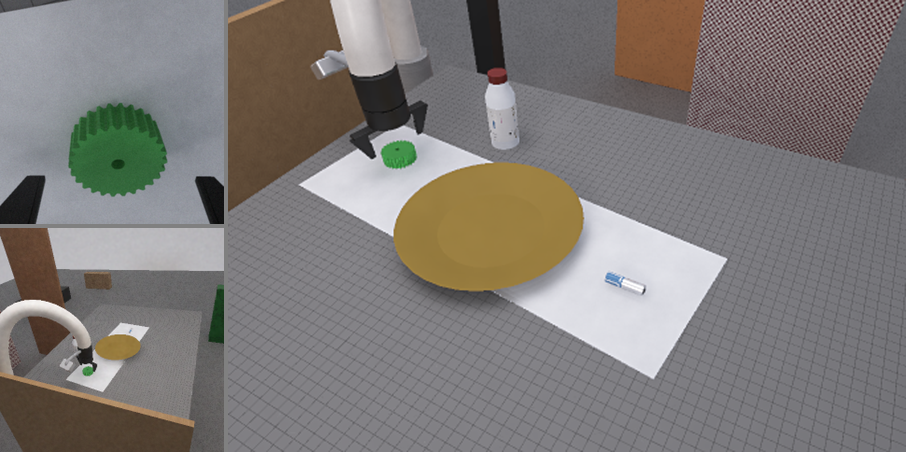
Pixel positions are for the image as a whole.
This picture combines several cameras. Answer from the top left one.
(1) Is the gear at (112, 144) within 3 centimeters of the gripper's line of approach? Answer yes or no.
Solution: Yes.
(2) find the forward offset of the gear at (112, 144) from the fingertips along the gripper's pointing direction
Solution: 0.8 centimeters.
